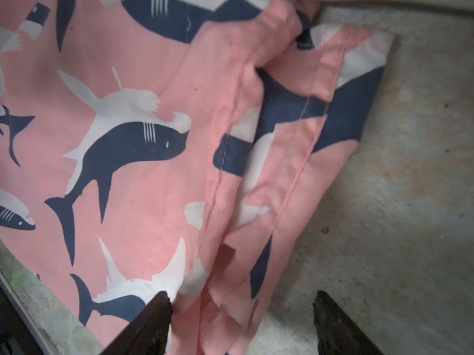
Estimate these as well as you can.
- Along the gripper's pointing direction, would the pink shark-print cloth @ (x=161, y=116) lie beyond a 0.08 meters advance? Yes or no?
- No
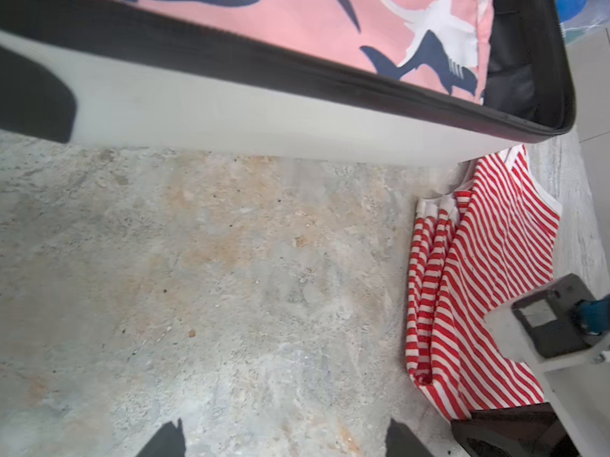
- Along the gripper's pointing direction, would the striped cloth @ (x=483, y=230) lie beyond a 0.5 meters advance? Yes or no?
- No
